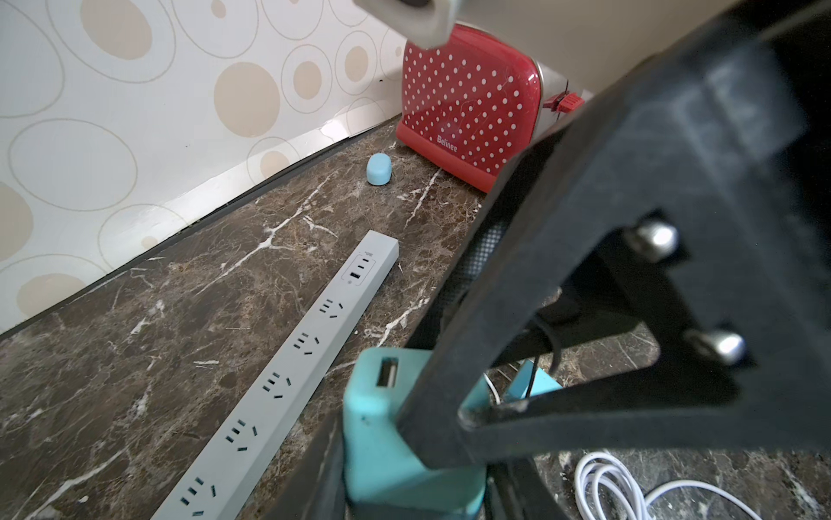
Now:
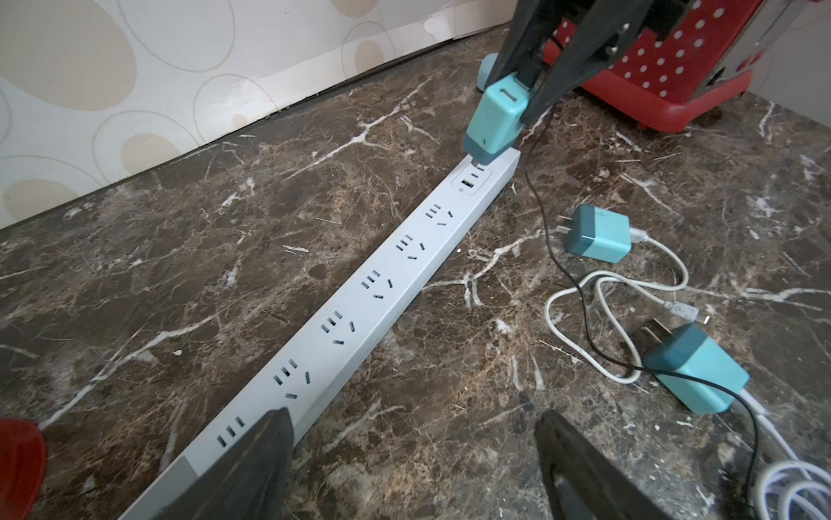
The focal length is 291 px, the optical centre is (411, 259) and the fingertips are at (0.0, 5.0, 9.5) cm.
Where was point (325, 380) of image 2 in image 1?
[230, 489]
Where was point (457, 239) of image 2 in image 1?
[352, 324]
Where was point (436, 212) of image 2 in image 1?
[328, 307]
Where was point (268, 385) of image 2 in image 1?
[176, 508]
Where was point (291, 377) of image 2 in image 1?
[197, 495]
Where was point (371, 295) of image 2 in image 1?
[272, 396]
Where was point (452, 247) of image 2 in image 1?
[348, 332]
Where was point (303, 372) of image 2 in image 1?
[209, 487]
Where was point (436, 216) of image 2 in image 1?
[329, 310]
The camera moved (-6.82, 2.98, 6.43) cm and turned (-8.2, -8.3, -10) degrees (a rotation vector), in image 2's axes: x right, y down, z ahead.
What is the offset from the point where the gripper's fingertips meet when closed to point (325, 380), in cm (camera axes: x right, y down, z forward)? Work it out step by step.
Same point in image 1: (230, 489)
Lens distortion: small
With the camera's turn undone = (230, 489) rotated by (8.2, 8.3, 10) degrees = (269, 389)
Disparity in x = 269 - 325 = -56 px
Pixels from centre = 269 - 411 = -142 px
Depth = (focal length * move right - pixels from centre * move ahead) / disparity = (291 * (-6.82) - (-142) * 6.43) / (-56) = (-1984.62 - (-913.06)) / (-56) = -1071.56 / (-56) = 19.1 cm
Right of the camera ~ -5.7 cm
Down from the camera ~ 7.4 cm
Offset = (right, down, depth) - fingertips = (-5.7, 7.4, 19.1) - (0.0, 5.0, 9.5) = (-5.7, 2.4, 9.6) cm
Between the fingers? no
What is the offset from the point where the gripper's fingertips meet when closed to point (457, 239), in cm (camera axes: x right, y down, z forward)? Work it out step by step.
Same point in image 1: (352, 324)
Lens distortion: small
With the camera's turn undone = (352, 324) rotated by (8.2, 8.3, 10) degrees = (389, 273)
Disparity in x = 389 - 457 = -68 px
Pixels from centre = 389 - 411 = -22 px
Depth = (focal length * move right - pixels from centre * move ahead) / disparity = (291 * (-6.82) - (-22) * 6.43) / (-68) = (-1984.62 - (-141.46)) / (-68) = -1843.16 / (-68) = 27.1 cm
Right of the camera ~ 4.2 cm
Down from the camera ~ -1.7 cm
Offset = (right, down, depth) - fingertips = (4.2, -1.7, 27.1) - (0.0, 5.0, 9.5) = (4.2, -6.7, 17.6) cm
Between the fingers? no
